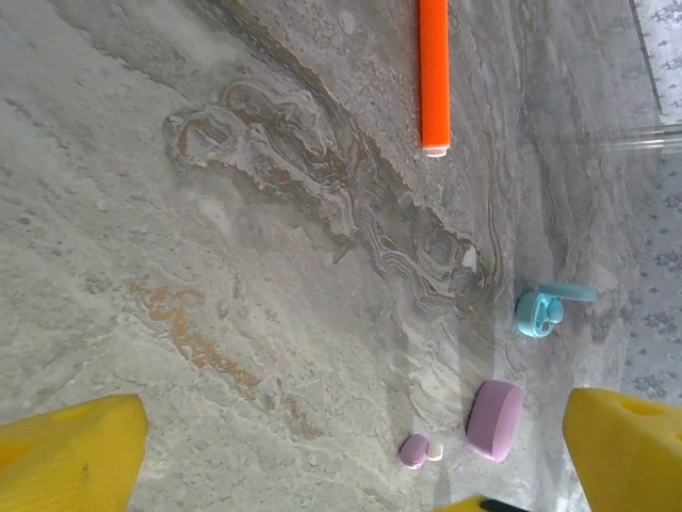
> distance camera the closed pink case seen at column 494, row 419
I need it in m.
0.311
> Depth estimate for the point at column 64, row 280, please. I need it in m.
0.130
> how far away is the point at column 53, row 105 from the camera in this shot
I need it in m.
0.123
> Report the point-to-point distance between the closed pink case seen at column 494, row 419 and the point at column 321, row 136. I need it in m.
0.246
> Seen from the camera, which is farther off, the point at column 331, row 285 or the point at column 222, row 492?
point at column 331, row 285
